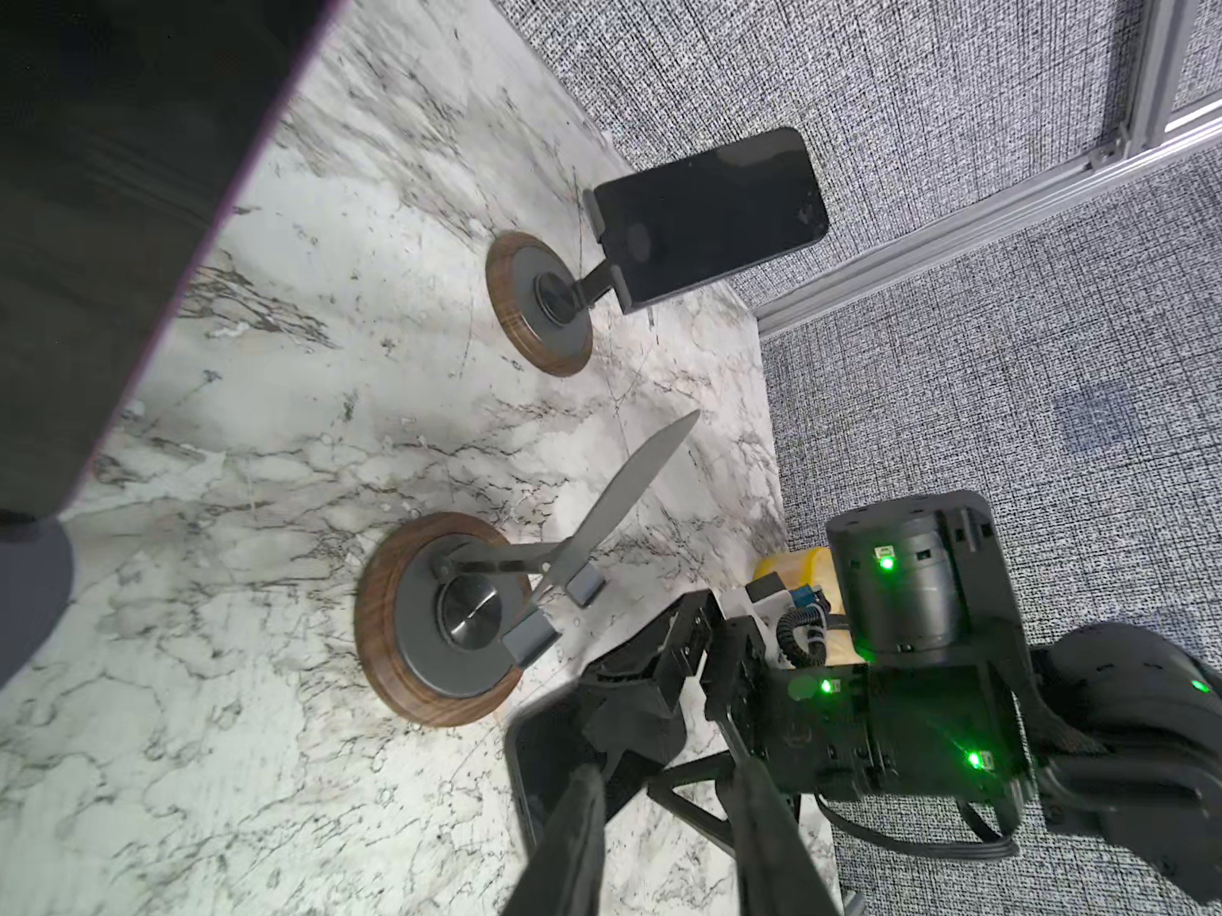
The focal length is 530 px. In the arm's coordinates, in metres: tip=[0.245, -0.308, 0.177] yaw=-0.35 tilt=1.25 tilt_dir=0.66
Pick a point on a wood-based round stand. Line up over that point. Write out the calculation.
Wood-based round stand: at (546, 332)
Where the gripper would land: (236, 782)
Gap right in the picture ≈ 0.094 m
Gap up in the picture ≈ 0.241 m
Picture right, in the arm's axes = (cos(yaw), sin(yaw)) = (cos(-0.35), sin(-0.35)) = (0.939, -0.343)
Picture up, in the arm's axes = (-sin(yaw), cos(yaw)) = (0.343, 0.939)
Move = gap right × picture right + gap up × picture up = 0.094 × (0.939, -0.343) + 0.241 × (0.343, 0.939) = (0.171, 0.194) m
Goal = tip + move = (0.245, -0.308) + (0.171, 0.194) = (0.416, -0.114) m
Length of the move = √(0.171² + 0.194²) = 0.259 m
Lined up already (within 0.02 m)? 0.259 ≥ 0.02, so no
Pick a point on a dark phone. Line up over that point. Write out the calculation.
Dark phone: at (705, 216)
Where the gripper would land: (236, 782)
Gap right in the picture ≈ 0.109 m
Gap up in the picture ≈ 0.285 m
Picture right, in the arm's axes = (cos(yaw), sin(yaw)) = (cos(-0.35), sin(-0.35)) = (0.939, -0.343)
Picture up, in the arm's axes = (-sin(yaw), cos(yaw)) = (0.343, 0.939)
Move = gap right × picture right + gap up × picture up = 0.109 × (0.939, -0.343) + 0.285 × (0.343, 0.939) = (0.200, 0.230) m
Goal = tip + move = (0.245, -0.308) + (0.200, 0.230) = (0.445, -0.078) m
Length of the move = √(0.200² + 0.230²) = 0.305 m
Lined up already (within 0.02 m)? 0.305 ≥ 0.02, so no
